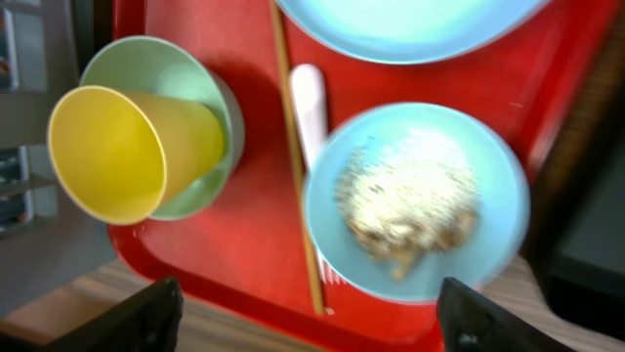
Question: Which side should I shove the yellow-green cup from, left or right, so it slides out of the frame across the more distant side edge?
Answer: left

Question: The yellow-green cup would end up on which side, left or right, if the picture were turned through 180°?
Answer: right

